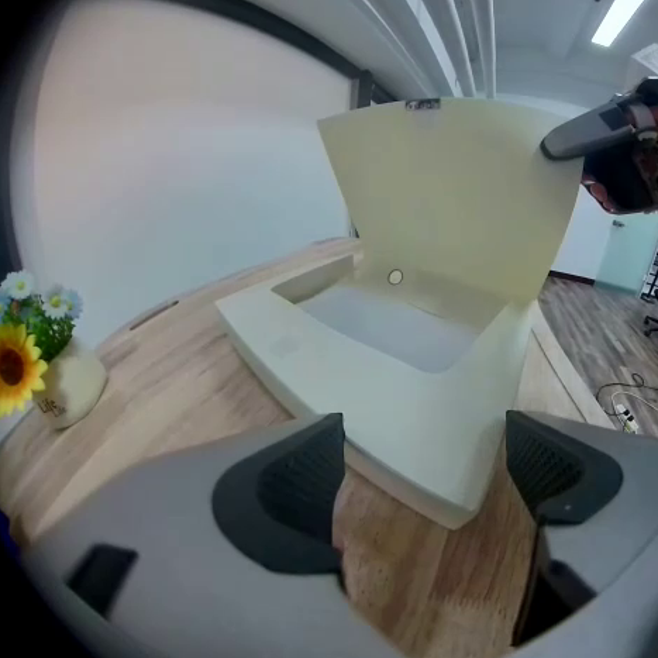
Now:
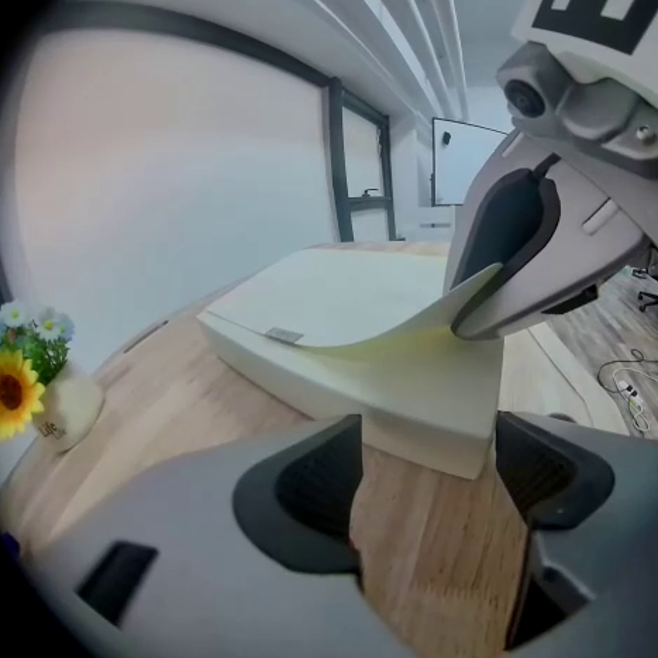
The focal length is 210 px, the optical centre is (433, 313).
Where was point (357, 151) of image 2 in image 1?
hidden
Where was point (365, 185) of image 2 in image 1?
hidden
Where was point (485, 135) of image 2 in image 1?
hidden
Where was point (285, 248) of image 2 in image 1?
[301, 238]
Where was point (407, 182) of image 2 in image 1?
hidden
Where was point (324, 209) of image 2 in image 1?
[343, 202]
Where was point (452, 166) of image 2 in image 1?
hidden
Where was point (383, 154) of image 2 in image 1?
hidden
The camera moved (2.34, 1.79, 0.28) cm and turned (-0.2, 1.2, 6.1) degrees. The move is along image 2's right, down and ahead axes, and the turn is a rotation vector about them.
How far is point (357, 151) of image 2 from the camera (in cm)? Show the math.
Same point in image 1: hidden, so can't triangulate
Estimated depth ≈ 139.8 cm
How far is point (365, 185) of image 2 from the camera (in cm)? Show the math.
Same point in image 1: hidden, so can't triangulate
Estimated depth ≈ 161.9 cm
